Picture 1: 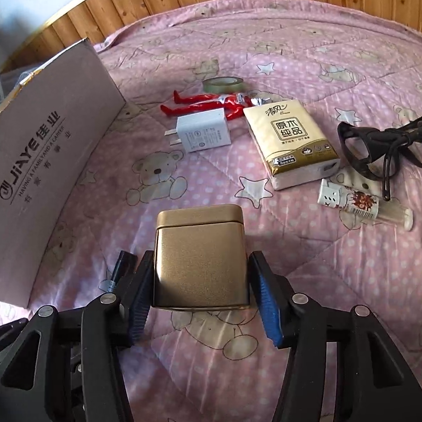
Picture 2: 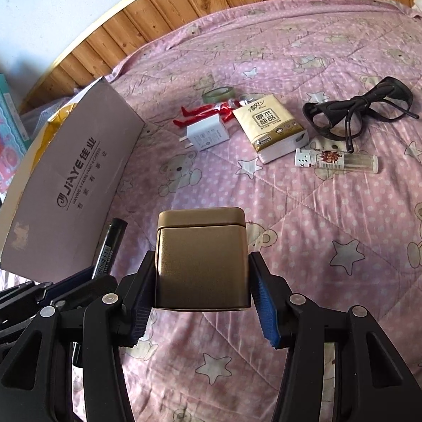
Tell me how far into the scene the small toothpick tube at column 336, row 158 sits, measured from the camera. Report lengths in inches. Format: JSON {"estimate_in": 6.6}
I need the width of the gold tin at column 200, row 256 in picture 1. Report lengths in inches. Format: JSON {"estimate_in": 1.8}
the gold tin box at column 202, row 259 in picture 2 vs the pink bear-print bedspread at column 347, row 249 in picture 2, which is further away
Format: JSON {"estimate": "pink bear-print bedspread"}
